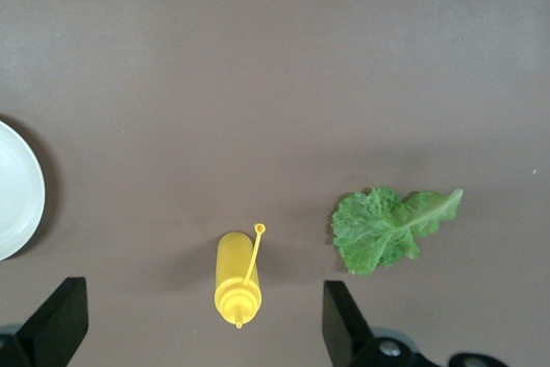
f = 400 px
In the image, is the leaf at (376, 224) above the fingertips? Yes.
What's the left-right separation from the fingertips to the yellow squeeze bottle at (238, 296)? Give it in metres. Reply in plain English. Laterally, the yellow squeeze bottle at (238, 296) lies away from the gripper tips by 0.016 m to the right.
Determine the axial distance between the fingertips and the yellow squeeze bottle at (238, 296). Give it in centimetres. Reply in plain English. The remaining forward travel before the fingers are even with the yellow squeeze bottle at (238, 296) is 22.2 cm.
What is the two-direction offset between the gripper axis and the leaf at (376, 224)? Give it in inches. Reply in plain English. The in-plane displacement from the gripper axis to the leaf at (376, 224) amounts to 7.8 in to the right and 3.5 in down.
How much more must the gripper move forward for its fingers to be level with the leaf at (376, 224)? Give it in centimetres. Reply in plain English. The approach depth from the fingertips to the leaf at (376, 224) is about 35.3 cm.
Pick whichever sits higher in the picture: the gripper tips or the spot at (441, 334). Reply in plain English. In the picture, the gripper tips appear higher than the spot at (441, 334).
